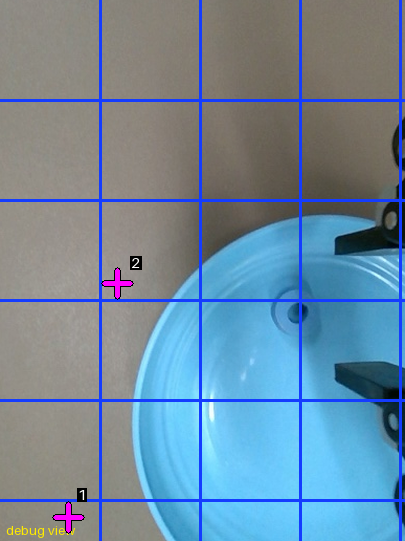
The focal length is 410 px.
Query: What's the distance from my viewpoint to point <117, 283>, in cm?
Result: roughly 21.3cm
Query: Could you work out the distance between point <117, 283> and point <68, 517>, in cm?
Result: roughly 12.1cm
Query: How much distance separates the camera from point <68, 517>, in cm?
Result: roughly 20.1cm
